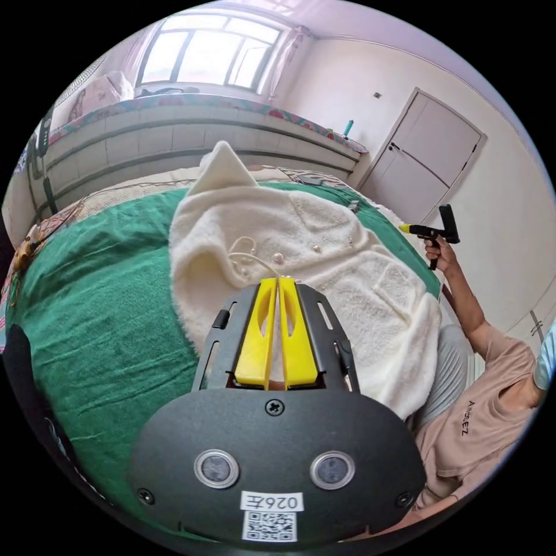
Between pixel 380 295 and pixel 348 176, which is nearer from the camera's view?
pixel 380 295

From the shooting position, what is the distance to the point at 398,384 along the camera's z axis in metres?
0.23

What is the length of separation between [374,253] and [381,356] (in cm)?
32.9

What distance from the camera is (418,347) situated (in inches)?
11.92

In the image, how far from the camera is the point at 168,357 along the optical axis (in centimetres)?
18.5

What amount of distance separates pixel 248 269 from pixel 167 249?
0.610 feet

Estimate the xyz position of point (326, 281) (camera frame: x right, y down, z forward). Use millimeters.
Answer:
(103, -3, 354)

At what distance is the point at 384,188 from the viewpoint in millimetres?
1852

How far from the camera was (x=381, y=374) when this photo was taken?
0.25 metres

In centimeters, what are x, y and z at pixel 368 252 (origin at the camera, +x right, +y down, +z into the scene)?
(27.4, -9.5, 46.4)

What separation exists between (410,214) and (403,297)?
219.6 centimetres

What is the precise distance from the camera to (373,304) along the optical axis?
1.187 ft

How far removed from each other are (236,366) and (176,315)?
20.9 cm

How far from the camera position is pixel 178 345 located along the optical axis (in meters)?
0.20

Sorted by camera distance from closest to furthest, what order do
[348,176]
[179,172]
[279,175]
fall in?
[179,172] → [279,175] → [348,176]

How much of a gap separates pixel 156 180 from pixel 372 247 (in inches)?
30.94

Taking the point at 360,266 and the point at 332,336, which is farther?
the point at 360,266

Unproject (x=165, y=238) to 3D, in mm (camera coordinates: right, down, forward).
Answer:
(-254, -97, 298)

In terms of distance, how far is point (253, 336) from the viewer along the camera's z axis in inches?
3.12

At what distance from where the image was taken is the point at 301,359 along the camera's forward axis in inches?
2.73

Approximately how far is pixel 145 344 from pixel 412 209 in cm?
274.6

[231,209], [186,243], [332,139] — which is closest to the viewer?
[186,243]

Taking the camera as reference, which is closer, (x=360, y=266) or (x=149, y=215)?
(x=149, y=215)
